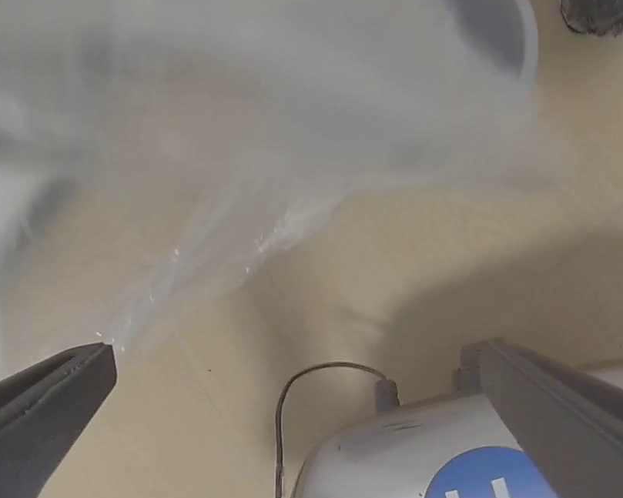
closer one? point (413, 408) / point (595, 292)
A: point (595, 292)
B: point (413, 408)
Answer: B
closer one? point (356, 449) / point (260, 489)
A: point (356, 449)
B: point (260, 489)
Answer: A
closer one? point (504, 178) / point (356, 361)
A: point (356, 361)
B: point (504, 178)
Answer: B
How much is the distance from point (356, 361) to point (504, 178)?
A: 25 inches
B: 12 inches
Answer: B
